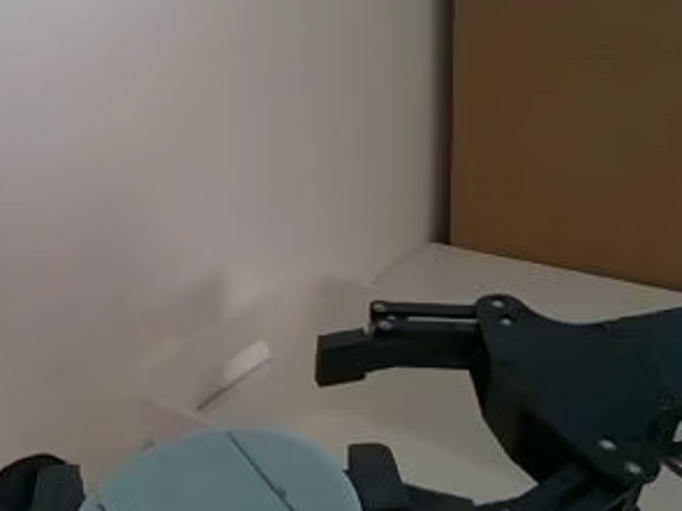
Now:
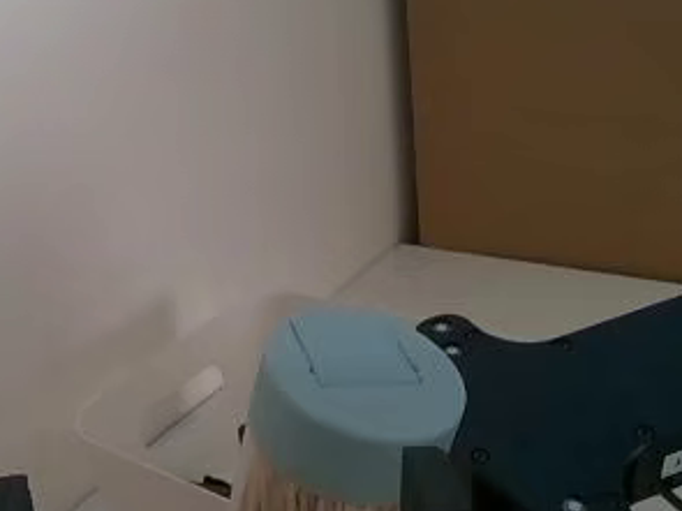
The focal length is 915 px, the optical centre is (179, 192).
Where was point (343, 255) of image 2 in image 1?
[377, 247]
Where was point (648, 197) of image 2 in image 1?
[674, 210]
